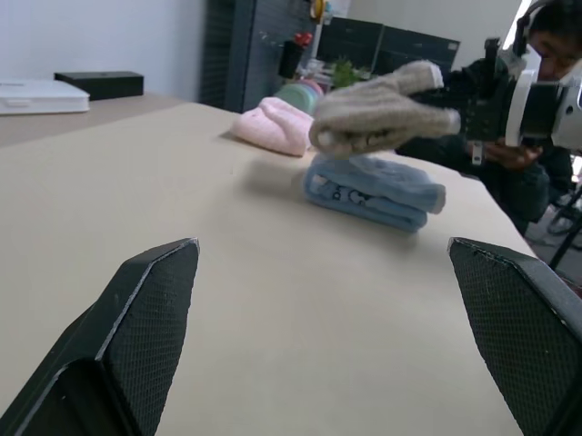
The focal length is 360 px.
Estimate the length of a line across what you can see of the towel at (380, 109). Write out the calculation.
Actual size ~ 7.1 cm
Edge pixels: (373, 79), (390, 149)
Size in the image = sqrt((390 - 373)**2 + (149 - 79)**2) = 72 px
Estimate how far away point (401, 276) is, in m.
0.296
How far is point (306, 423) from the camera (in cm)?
16.0
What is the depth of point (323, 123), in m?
0.342
